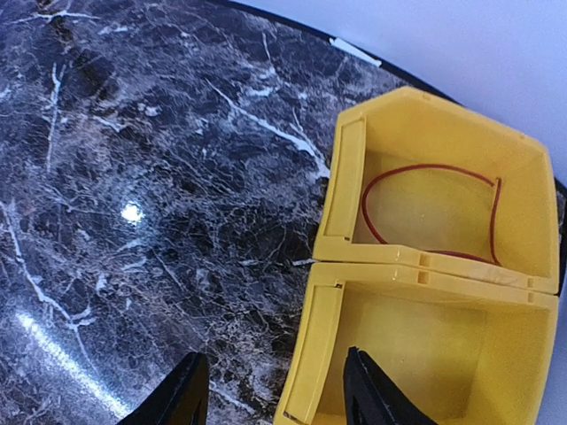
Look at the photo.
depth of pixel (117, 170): 24.6 cm
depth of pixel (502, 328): 18.5 cm
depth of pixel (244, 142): 25.5 cm
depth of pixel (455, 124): 19.1 cm
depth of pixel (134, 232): 23.2 cm
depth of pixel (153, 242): 23.0 cm
